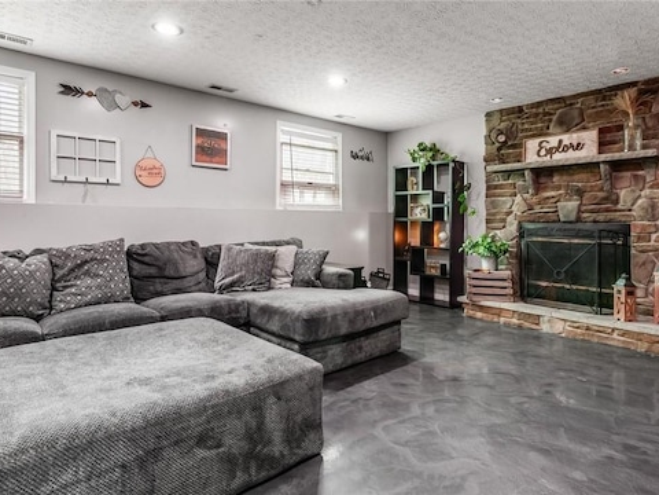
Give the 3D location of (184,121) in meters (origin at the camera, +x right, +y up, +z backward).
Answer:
(-1.45, 1.26, -4.25)

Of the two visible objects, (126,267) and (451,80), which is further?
(451,80)

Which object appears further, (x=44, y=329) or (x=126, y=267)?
(x=126, y=267)

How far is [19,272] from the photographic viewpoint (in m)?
2.76

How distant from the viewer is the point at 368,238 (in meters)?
6.02

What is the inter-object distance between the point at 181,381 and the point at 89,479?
0.43 meters

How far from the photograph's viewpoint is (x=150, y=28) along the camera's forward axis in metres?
2.93

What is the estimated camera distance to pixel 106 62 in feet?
11.7

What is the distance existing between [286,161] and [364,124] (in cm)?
135

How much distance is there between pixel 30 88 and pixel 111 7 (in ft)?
4.28

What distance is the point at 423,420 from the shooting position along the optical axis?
7.56 ft

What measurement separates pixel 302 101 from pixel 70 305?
304cm

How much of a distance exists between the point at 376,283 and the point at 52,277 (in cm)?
363

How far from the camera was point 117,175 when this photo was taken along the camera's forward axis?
3838 mm

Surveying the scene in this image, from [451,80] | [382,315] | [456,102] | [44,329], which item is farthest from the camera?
[456,102]

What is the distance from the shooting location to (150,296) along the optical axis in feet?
11.3

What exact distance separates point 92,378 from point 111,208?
2.50 meters

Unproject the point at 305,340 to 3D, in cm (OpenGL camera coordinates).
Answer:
(-17, -64, -292)

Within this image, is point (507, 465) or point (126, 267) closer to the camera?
point (507, 465)

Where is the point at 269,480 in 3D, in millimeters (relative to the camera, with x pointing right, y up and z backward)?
(-248, -970, -1760)

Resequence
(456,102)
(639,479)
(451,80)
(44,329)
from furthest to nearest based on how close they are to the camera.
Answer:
(456,102), (451,80), (44,329), (639,479)

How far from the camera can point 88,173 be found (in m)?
3.69

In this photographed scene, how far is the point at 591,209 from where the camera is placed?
4.34 metres
